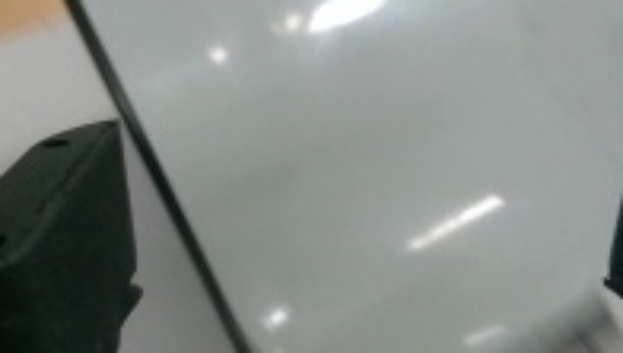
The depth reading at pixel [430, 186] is 20 cm.
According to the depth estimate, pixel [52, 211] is 8 cm from the camera.
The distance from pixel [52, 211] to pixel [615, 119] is 19 cm.
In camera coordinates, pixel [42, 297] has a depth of 8 cm.
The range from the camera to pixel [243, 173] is 18 cm.
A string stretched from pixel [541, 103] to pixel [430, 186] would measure 5 cm.
